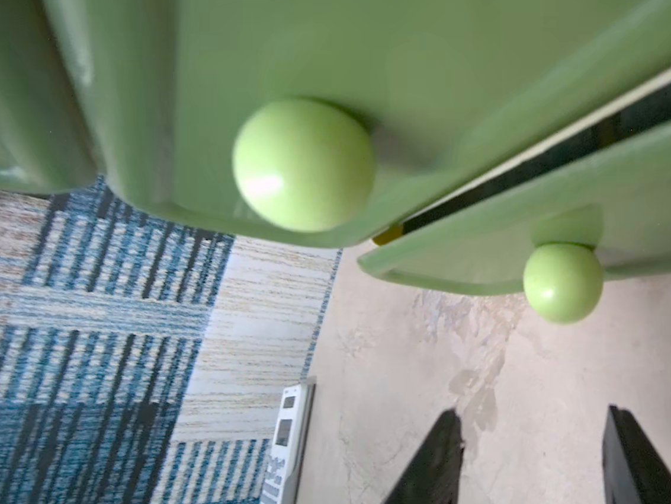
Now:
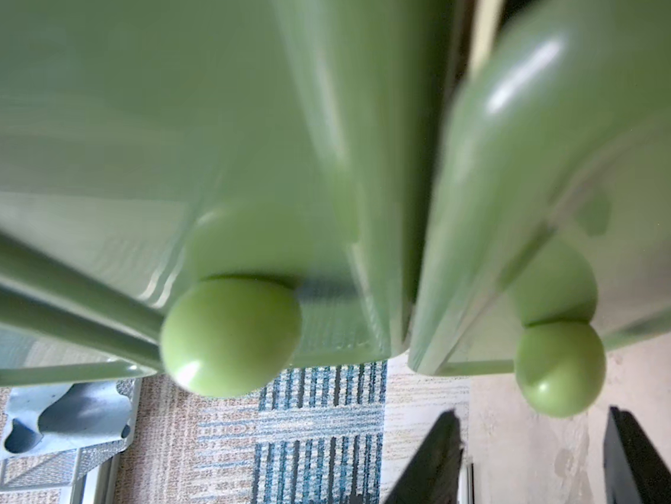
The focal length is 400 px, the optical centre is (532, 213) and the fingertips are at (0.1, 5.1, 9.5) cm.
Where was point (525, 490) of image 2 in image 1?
[399, 408]
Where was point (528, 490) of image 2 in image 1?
[404, 408]
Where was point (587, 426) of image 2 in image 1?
[505, 351]
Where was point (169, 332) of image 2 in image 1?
[248, 138]
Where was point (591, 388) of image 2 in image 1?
[588, 304]
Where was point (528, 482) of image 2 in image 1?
[406, 401]
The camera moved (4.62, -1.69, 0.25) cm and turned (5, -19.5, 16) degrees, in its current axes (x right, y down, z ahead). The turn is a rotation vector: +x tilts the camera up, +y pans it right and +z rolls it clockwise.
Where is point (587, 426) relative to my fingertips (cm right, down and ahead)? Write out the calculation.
Match in image 1: (505, 351)
Lens distortion: small
Corrected for the turn = (505, 351) rotated by (-5, 19.5, -16) degrees = (693, 382)
Disparity in x = 693 − 587 = 106 px
Pixels from centre = 693 − 532 = 161 px
Depth = (focal length × move right − pixels from centre × move ahead) ÷ disparity = (400 × 4.62 − 161 × 0.25) ÷ 106 = (1848 − 40.25) ÷ 106 = 1807.75 ÷ 106 = 17.1 cm
Right of the camera ≈ 2.3 cm
Down from the camera ≈ 8.5 cm
Offset = (right, down, depth) − fingertips = (2.3, 8.5, 17.1) − (0.1, 5.1, 9.5) = (2.2, 3.4, 7.6) cm
Between the fingers? no
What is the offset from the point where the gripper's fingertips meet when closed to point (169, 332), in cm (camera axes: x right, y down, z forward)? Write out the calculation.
Match in image 1: (248, 138)
Lens distortion: small
Corrected for the turn = (248, 138) rotated by (-5, 19.5, -16) degrees = (415, 233)
Disparity in x = 415 − 169 = 246 px
Pixels from centre = 415 − 532 = -117 px
Depth = (focal length × move right − pixels from centre × move ahead) ÷ disparity = (400 × 4.62 − (-117) × 0.25) ÷ 246 = (1848 − (-29.25)) ÷ 246 = 1877.25 ÷ 246 = 7.6 cm
Right of the camera ≈ -7.0 cm
Down from the camera ≈ 2.1 cm
Offset = (right, down, depth) − fingertips = (-7.0, 2.1, 7.6) − (0.1, 5.1, 9.5) = (-7.1, -3.0, -1.9) cm
Between the fingers? no
